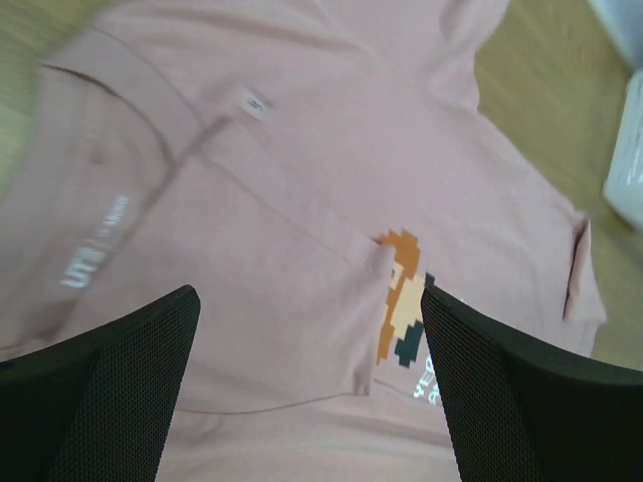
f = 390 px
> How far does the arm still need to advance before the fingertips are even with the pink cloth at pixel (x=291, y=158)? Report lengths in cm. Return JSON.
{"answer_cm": 13.0}
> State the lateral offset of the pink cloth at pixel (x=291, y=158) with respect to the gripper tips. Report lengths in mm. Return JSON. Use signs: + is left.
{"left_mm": 15}
